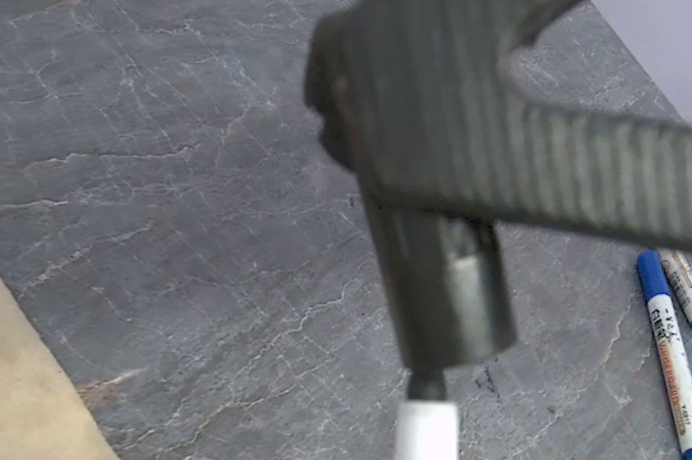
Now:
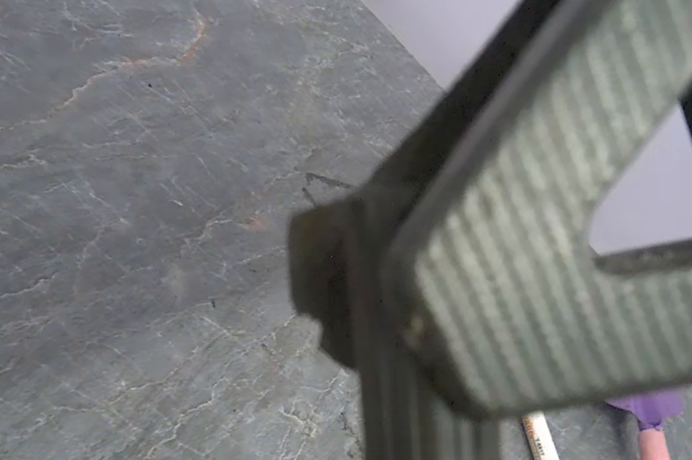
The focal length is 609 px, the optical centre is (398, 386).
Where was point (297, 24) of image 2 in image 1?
out of view
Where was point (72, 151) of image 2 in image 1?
[226, 26]
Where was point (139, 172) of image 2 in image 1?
[290, 58]
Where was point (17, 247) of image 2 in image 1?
[164, 111]
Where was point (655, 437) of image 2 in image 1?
out of view
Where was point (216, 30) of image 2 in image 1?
out of view
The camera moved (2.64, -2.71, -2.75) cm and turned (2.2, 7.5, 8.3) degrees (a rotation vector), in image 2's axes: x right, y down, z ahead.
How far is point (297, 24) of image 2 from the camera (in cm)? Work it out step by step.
In image 1: out of view, so can't triangulate
Depth ~ 55.4 cm
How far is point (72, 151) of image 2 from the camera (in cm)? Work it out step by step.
In image 1: (226, 26)
Lens distortion: small, but non-square pixels can throw off triangulation
Depth ~ 35.7 cm
